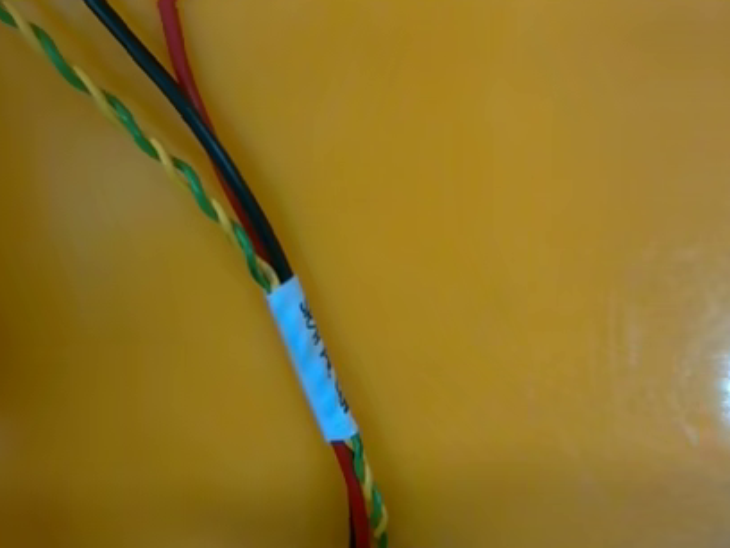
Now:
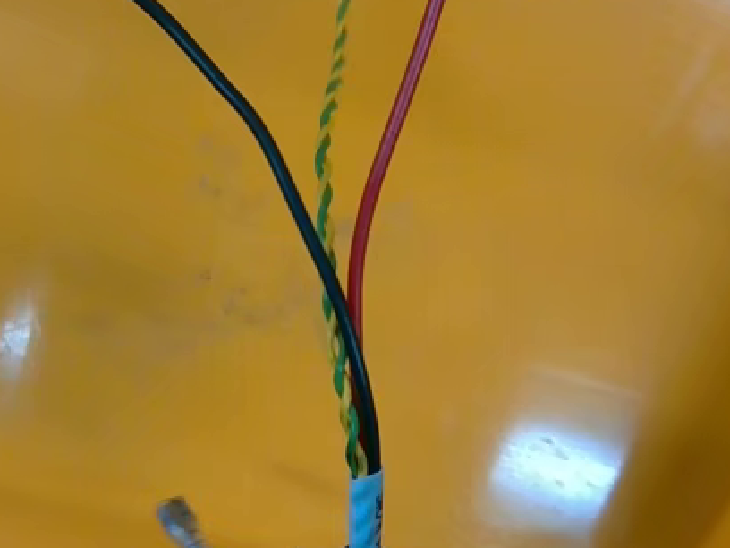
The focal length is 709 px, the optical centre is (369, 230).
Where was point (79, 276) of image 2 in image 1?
[574, 511]
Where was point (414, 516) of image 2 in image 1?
out of view
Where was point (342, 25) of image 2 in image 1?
out of view
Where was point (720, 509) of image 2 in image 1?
out of view
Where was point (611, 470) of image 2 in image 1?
out of view
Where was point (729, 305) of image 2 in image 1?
out of view
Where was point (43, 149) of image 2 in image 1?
[478, 327]
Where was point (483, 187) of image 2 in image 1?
out of view
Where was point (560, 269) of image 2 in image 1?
out of view
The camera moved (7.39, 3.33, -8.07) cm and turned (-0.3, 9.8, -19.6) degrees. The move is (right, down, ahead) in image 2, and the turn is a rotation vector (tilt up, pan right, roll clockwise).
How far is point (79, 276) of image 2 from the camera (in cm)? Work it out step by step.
In image 1: (574, 511)
Lens distortion: small
Without the rotation = (574, 511) rotated by (0.3, -9.8, 19.6) degrees = (348, 532)
Parallax in x = 348 - 79 = 269 px
Pixels from centre = 348 - 369 = -21 px
Depth = (focal length * move right - pixels from centre * move ahead) / parallax = (709 * 7.39 - (-21) * (-8.07)) / 269 = (5239.51 - 169.47) / 269 = 5070.04 / 269 = 18.8 cm
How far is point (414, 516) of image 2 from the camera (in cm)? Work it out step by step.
In image 1: out of view, so can't triangulate
Depth: about 21.7 cm
